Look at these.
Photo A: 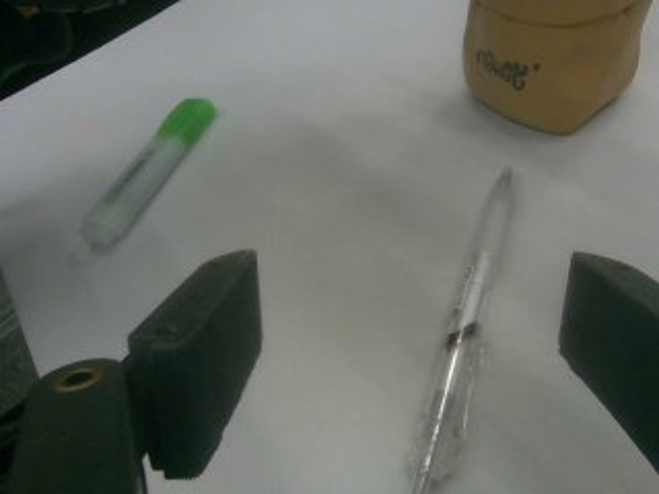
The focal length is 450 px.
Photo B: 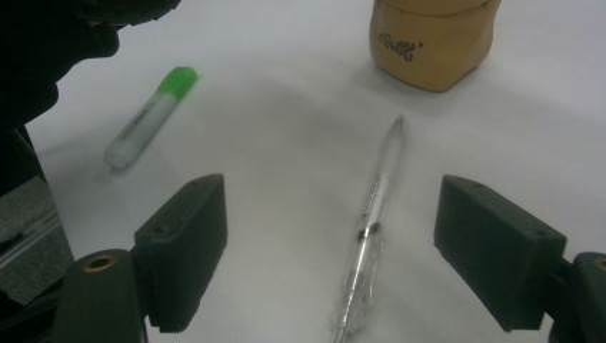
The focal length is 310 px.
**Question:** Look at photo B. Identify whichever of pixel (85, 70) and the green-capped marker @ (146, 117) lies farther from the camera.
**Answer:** pixel (85, 70)

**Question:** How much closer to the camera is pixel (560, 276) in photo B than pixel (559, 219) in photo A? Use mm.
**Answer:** 122 millimeters

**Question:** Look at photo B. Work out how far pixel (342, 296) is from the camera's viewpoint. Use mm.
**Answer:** 152 millimeters

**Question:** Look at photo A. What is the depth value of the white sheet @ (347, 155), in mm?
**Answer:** 253 millimeters

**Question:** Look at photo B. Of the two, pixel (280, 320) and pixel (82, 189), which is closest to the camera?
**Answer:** pixel (280, 320)

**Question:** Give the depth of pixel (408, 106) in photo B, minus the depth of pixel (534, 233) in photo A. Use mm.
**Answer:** 36 millimeters

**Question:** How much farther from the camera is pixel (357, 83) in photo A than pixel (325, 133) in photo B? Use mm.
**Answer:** 69 millimeters

